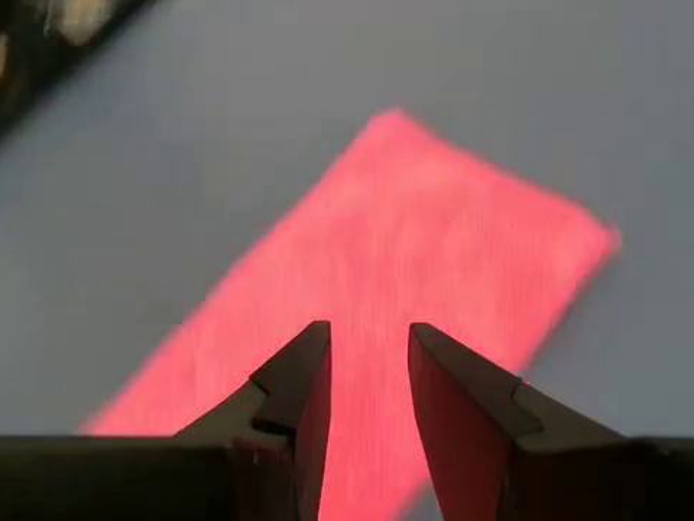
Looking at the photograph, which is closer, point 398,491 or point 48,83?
point 398,491

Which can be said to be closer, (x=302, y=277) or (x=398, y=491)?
(x=398, y=491)

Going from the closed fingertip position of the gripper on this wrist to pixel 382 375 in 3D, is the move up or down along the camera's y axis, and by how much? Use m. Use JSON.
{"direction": "down", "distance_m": 0.037}

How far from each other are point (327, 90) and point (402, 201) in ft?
0.374

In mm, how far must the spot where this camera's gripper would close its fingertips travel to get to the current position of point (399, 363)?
128

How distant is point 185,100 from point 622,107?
0.958 feet

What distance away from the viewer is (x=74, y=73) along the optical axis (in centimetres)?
38.6

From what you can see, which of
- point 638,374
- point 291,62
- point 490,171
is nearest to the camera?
point 638,374

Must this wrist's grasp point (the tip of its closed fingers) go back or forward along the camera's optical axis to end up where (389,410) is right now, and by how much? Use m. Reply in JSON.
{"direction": "forward", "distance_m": 0.113}

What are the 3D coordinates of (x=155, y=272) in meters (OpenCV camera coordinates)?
(-0.123, 0.008, 0.294)

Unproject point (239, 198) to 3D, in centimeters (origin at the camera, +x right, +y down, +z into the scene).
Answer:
(-7.1, -4.0, 30.7)

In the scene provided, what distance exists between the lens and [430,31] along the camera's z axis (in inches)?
13.49

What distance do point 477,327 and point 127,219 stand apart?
23.9cm

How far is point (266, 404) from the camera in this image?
0.213 feet

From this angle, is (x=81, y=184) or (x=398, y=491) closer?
(x=398, y=491)

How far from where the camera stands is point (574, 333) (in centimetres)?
21.9

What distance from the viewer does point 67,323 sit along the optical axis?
291mm

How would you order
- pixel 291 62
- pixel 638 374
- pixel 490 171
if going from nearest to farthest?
1. pixel 638 374
2. pixel 490 171
3. pixel 291 62

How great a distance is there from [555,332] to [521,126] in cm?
13.0

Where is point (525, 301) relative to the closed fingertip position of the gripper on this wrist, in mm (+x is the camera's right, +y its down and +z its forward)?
(80, 0, 119)

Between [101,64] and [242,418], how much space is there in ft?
1.382

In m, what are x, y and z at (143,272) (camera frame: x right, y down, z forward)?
(-0.131, 0.008, 0.296)

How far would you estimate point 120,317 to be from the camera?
28.4 centimetres

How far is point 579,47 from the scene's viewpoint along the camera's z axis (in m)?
0.303

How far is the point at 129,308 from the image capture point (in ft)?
0.938

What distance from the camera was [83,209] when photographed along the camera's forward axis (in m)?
0.328

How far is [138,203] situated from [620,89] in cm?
31.3
